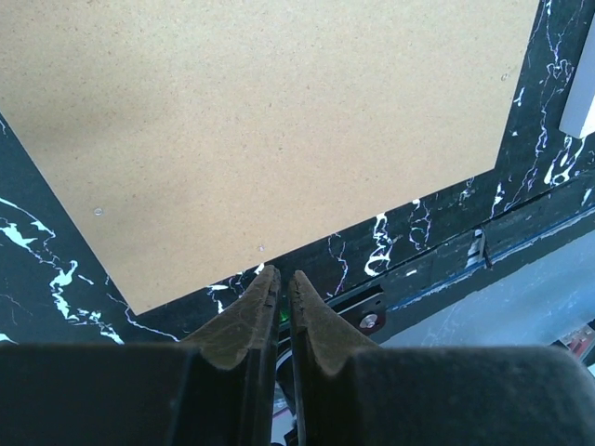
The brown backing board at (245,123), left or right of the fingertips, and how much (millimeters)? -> Left: 21 mm.
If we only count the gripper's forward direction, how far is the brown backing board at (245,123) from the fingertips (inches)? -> 4.0 in.
